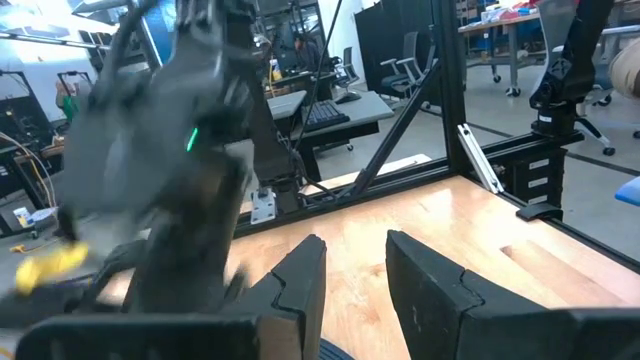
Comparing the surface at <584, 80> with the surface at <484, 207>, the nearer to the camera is the surface at <484, 207>.
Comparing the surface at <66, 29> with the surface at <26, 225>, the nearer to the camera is the surface at <26, 225>.
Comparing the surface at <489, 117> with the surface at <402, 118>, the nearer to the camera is the surface at <402, 118>.
